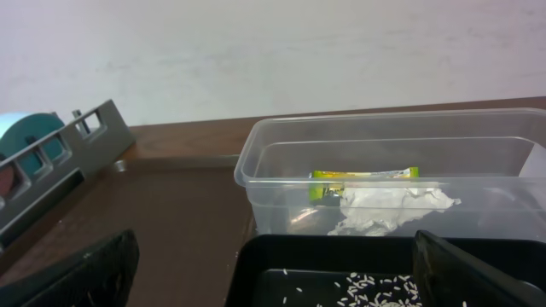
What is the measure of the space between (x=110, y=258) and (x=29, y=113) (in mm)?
459

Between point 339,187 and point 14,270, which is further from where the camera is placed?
point 14,270

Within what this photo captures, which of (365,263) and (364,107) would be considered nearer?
(365,263)

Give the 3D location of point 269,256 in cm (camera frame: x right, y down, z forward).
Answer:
(-0.1, 10.2, 27.1)

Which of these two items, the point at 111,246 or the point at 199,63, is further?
the point at 199,63

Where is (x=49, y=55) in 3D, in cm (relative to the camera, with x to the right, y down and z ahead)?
(-48.2, -21.2, 59.6)

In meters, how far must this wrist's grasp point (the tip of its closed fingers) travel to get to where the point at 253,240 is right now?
0.174

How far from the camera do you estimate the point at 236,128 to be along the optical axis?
0.586 m

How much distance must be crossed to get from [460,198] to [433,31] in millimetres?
397

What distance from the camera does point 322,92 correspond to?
0.579 metres

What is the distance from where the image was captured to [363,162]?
35.3 centimetres

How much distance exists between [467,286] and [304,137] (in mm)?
287

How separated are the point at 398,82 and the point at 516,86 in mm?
222

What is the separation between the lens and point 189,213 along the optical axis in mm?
370

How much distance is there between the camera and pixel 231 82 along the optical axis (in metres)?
0.587

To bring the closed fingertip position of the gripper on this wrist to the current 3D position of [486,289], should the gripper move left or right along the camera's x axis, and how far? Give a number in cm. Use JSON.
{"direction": "right", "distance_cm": 5.0}

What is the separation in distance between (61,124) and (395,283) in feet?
1.749

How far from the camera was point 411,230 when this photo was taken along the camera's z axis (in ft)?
0.849

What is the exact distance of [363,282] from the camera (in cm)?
25.5

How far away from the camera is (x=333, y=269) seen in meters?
0.266

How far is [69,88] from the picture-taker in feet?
2.078

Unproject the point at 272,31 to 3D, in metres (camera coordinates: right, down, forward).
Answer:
(0.004, -0.229, 0.526)

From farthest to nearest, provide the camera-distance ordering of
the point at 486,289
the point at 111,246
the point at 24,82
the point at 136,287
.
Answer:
1. the point at 24,82
2. the point at 136,287
3. the point at 111,246
4. the point at 486,289

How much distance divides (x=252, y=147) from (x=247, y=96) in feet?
1.047

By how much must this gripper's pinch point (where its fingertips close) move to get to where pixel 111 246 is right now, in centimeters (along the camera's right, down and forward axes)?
(-4.9, -0.6, -1.1)

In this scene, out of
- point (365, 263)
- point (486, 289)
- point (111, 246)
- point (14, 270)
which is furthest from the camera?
point (14, 270)

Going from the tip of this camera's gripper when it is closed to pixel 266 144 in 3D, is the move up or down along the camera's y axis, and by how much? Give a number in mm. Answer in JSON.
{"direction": "up", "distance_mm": 45}
